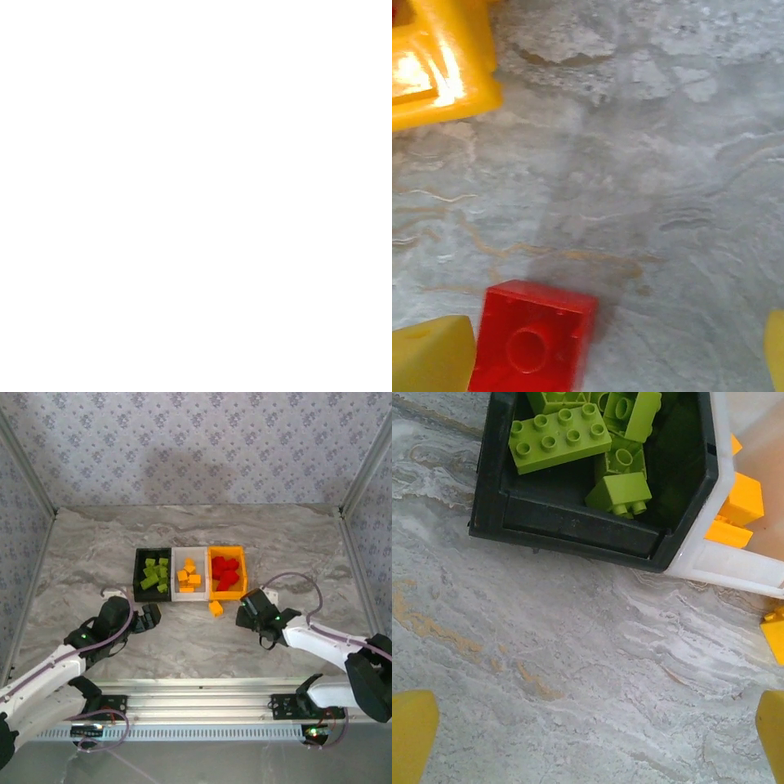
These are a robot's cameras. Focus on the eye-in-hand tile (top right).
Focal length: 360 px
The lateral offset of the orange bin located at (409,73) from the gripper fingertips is 5.9 cm to the left.
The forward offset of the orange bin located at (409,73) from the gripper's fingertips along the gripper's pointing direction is 3.7 cm.
